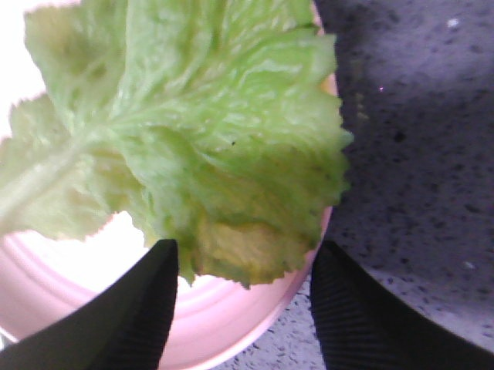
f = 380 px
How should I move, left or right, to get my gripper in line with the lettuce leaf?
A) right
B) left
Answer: B) left
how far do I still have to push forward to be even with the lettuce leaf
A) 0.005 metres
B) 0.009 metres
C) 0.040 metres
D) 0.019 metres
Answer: D) 0.019 metres
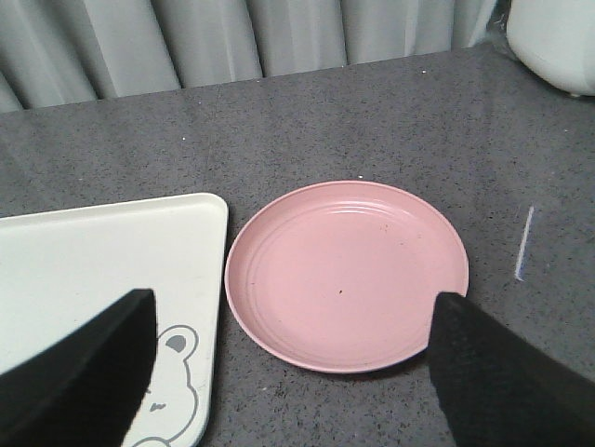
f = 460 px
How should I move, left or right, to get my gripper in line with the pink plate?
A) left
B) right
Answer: B) right
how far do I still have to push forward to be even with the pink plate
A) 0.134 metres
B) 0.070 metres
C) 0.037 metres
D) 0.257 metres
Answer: D) 0.257 metres
